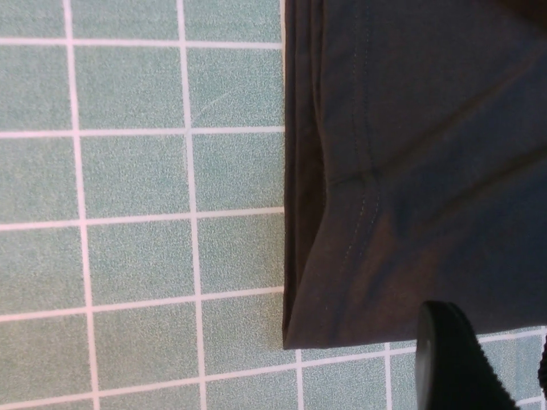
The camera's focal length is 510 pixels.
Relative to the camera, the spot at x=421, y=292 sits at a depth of 27 cm.
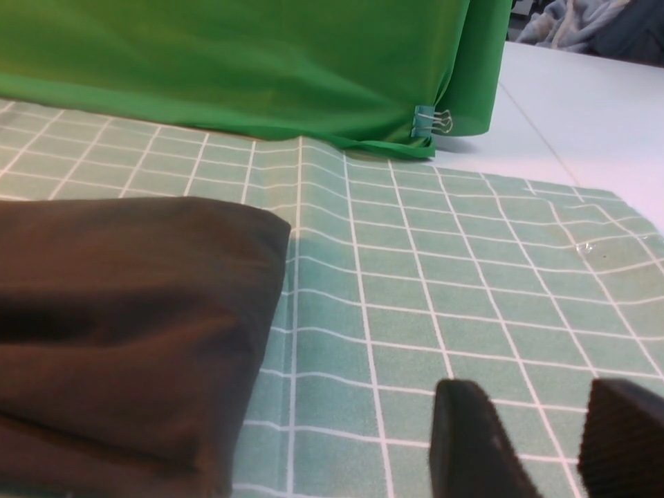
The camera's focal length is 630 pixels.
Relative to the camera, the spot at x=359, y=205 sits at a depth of 56 cm.
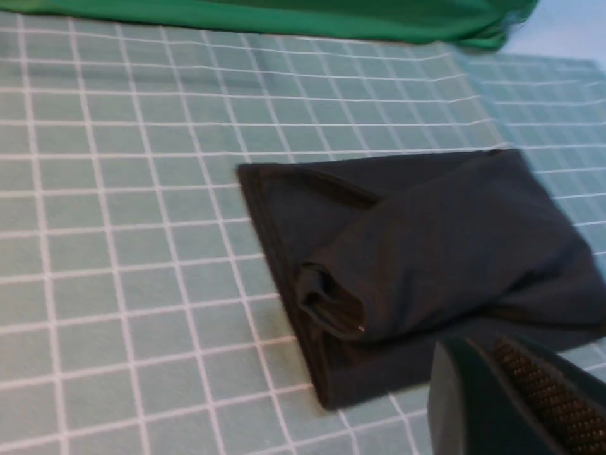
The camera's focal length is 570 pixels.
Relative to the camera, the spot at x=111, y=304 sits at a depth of 40 cm.
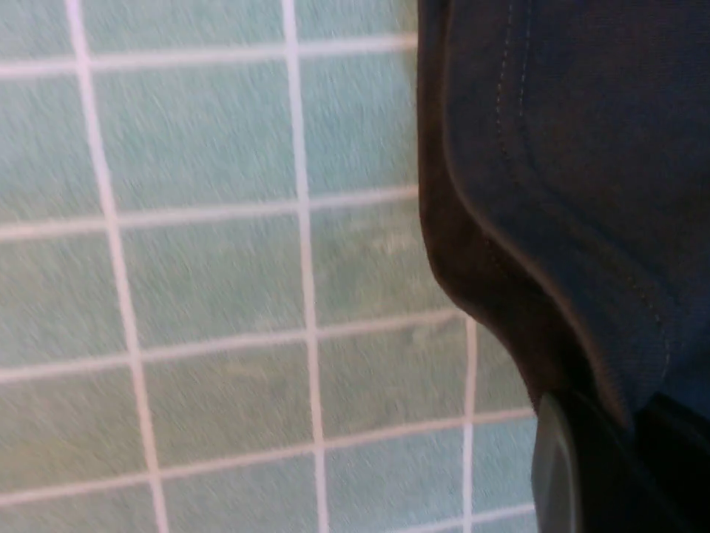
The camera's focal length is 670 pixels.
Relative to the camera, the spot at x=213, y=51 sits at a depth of 16 cm.
